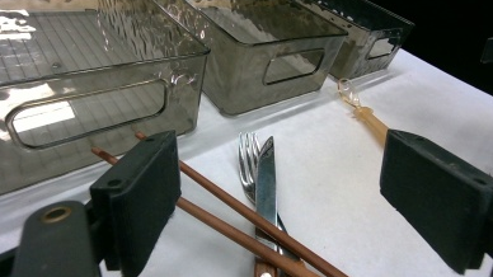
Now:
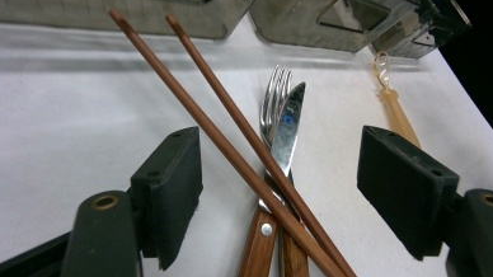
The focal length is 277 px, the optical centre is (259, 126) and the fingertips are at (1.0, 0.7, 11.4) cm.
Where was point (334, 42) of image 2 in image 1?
[292, 91]
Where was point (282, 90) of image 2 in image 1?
[253, 151]
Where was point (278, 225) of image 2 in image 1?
[277, 270]
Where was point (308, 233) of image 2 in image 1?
[311, 270]
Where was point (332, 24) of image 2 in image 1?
[279, 80]
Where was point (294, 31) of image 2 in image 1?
[249, 98]
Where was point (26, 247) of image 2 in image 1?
out of view
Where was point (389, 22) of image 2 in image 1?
[330, 56]
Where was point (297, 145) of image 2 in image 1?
[282, 191]
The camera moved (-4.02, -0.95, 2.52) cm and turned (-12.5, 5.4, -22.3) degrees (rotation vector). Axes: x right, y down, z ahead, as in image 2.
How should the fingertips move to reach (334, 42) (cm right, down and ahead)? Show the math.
In image 1: (292, 91)
Lens distortion: small
Corrected for the turn = (292, 91) rotated by (12.5, -5.4, 22.3) degrees = (290, 40)
Shift in x = 290 - 334 = -44 px
Pixels from centre = 290 - 259 = 31 px
Depth = (focal length · move right - pixels from centre · move ahead) / shift = (277 · (-4.02) - 31 · 2.52) / (-44) = (-1113.54 - 78.12) / (-44) = -1191.66 / (-44) = 27.1 cm
Right of the camera = (x - centre x) · depth / focal length = (334 - 259) · 27.1 / 277 = 7.3 cm
Down from the camera = (y - centre y) · depth / focal length = (42 - 126) · 27.1 / 277 = -8.2 cm
From the fingertips = (right, down, depth) - fingertips = (7.3, -8.2, 27.1) - (1.0, 0.7, 11.4) = (6.3, -8.9, 15.7) cm
Would closing now pinch that exact spot? no
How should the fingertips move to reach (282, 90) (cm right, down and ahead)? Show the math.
In image 1: (253, 151)
Lens distortion: small
Corrected for the turn = (253, 151) rotated by (12.5, -5.4, 22.3) degrees = (230, 82)
Shift in x = 230 - 282 = -52 px
Pixels from centre = 230 - 259 = -29 px
Depth = (focal length · move right - pixels from centre · move ahead) / shift = (277 · (-4.02) - (-29) · 2.52) / (-52) = (-1113.54 - (-73.08)) / (-52) = -1040.46 / (-52) = 20.0 cm
Right of the camera = (x - centre x) · depth / focal length = (282 - 259) · 20.0 / 277 = 1.7 cm
Down from the camera = (y - centre y) · depth / focal length = (90 - 126) · 20.0 / 277 = -2.6 cm
From the fingertips = (right, down, depth) - fingertips = (1.7, -2.6, 20.0) - (1.0, 0.7, 11.4) = (0.7, -3.3, 8.6) cm
Would closing now pinch that exact spot? no
